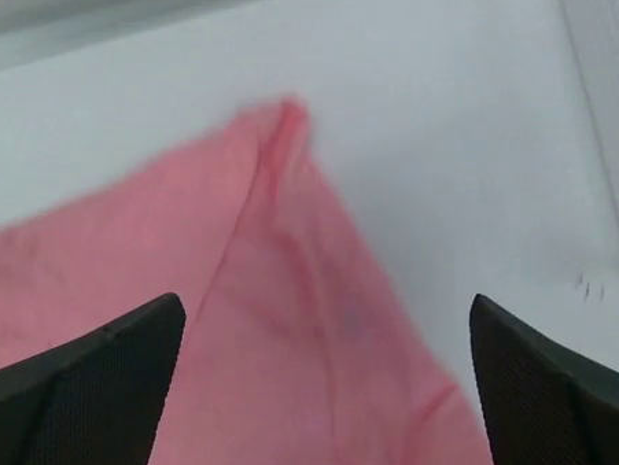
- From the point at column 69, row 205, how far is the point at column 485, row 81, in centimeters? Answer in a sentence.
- It comes to 30.4 centimetres.
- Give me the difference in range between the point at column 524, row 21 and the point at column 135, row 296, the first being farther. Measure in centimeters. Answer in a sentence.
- The point at column 524, row 21 is 8.9 centimetres farther back.
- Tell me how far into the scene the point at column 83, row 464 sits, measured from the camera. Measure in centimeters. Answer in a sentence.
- That's 9.8 centimetres.
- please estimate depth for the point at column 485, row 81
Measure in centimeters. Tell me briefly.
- 40.6 centimetres or so.
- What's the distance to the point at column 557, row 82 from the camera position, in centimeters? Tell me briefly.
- 41.9 centimetres or so.
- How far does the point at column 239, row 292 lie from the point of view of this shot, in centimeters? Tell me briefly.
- Estimated at 34.6 centimetres.
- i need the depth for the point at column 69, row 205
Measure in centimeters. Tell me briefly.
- About 33.3 centimetres.
